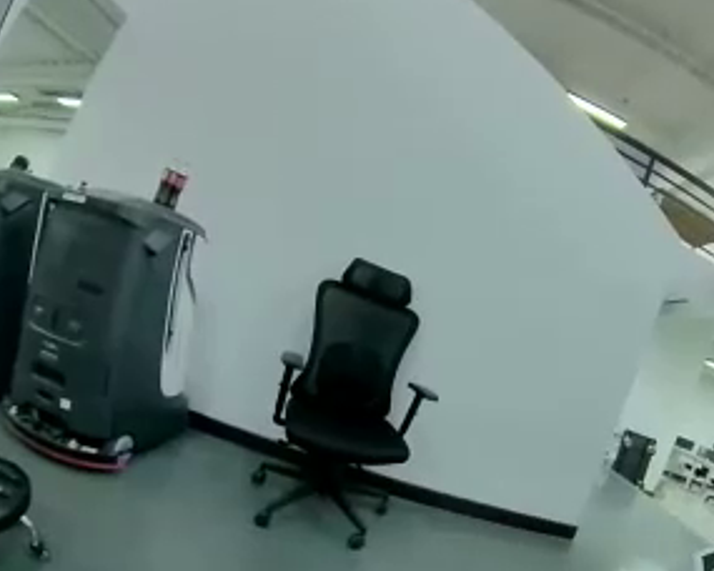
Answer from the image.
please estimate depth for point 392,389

6.2 ft

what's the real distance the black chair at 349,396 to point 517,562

3.9 ft

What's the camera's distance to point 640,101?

18.5 ft

